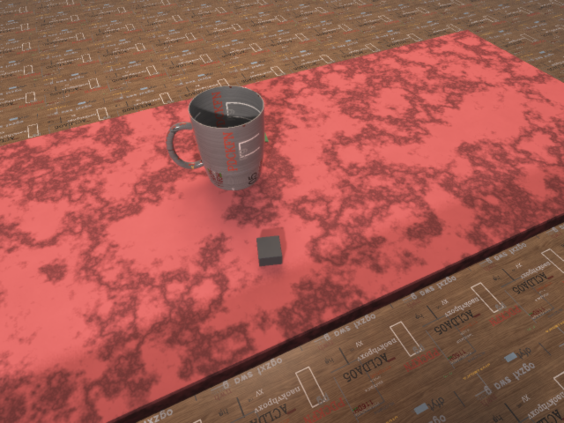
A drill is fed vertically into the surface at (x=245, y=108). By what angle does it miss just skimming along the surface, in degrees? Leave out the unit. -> 2
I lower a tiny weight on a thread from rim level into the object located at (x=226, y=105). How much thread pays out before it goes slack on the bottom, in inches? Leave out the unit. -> 4.4
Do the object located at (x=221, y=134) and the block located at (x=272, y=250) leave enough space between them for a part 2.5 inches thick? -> Yes.
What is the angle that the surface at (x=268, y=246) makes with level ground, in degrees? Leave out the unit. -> 0
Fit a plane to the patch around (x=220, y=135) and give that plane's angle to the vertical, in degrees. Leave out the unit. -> 0
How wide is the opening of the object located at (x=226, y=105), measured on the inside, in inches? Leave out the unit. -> 3.8
